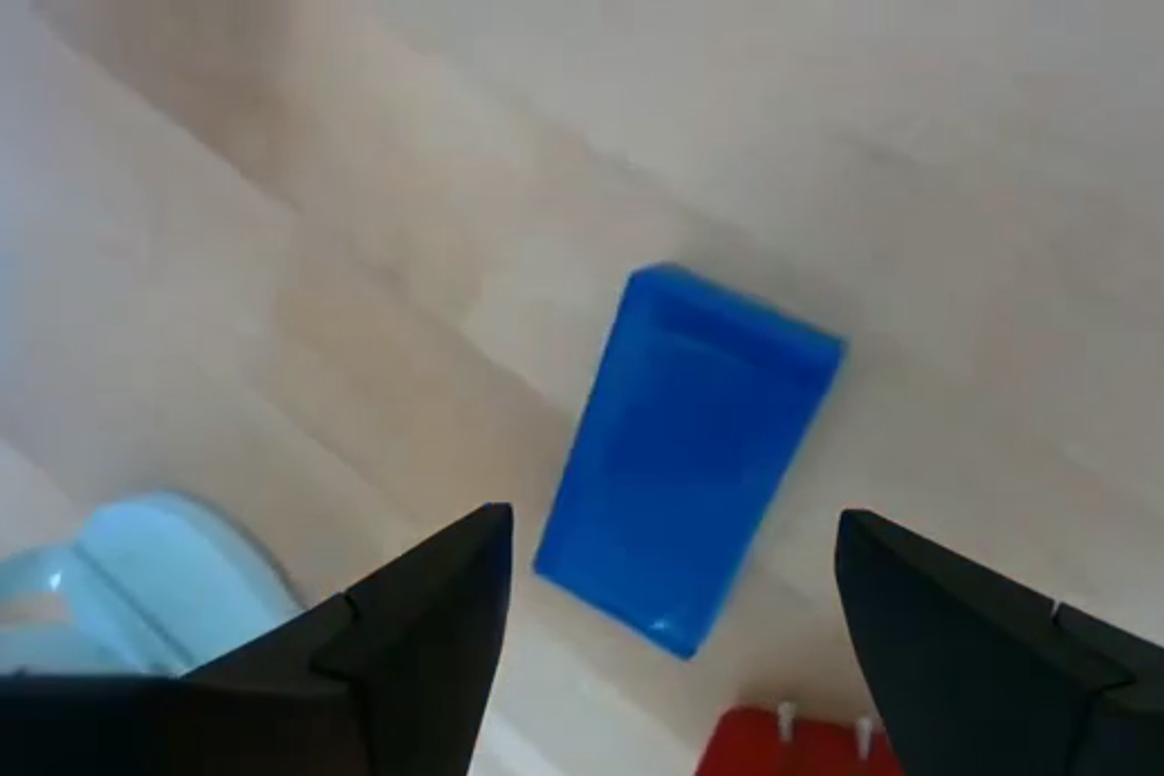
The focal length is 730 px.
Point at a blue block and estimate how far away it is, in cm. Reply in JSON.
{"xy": [716, 371], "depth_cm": 11.2}
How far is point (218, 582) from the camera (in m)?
0.200
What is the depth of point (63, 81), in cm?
18.0
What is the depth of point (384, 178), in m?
0.147
